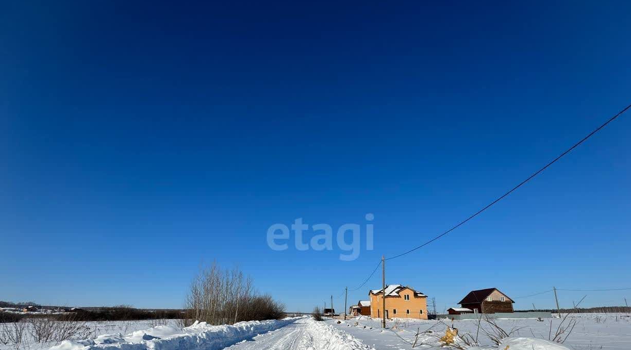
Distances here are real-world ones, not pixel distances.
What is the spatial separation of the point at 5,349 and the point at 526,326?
3090 centimetres

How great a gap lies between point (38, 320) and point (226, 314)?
19993 mm

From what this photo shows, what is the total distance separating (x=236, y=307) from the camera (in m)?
37.8

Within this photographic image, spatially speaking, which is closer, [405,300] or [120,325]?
[120,325]

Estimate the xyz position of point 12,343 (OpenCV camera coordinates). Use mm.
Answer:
(-15098, 8436, 16682)

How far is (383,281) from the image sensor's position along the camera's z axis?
3041cm

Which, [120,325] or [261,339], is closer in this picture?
[261,339]

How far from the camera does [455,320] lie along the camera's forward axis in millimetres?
48424

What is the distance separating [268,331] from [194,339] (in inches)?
620

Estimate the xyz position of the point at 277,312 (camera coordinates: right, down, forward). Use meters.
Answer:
(-8.34, 30.56, 72.87)

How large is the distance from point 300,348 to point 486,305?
2236 inches

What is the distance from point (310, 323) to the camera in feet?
155

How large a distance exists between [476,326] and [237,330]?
70.5ft

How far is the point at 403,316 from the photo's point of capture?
200ft

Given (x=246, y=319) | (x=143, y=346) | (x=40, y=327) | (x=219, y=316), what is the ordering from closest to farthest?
(x=143, y=346) < (x=40, y=327) < (x=219, y=316) < (x=246, y=319)

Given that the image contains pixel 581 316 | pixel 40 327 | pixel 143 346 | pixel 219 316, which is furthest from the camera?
pixel 581 316

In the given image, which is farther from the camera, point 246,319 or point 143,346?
point 246,319

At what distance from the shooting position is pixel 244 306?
141 feet

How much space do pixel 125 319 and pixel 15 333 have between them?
45.9m

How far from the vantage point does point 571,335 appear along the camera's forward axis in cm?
1621

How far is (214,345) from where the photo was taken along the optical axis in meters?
14.5

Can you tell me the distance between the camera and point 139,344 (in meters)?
9.90

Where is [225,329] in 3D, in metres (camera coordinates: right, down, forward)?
(-5.34, 9.22, 19.58)
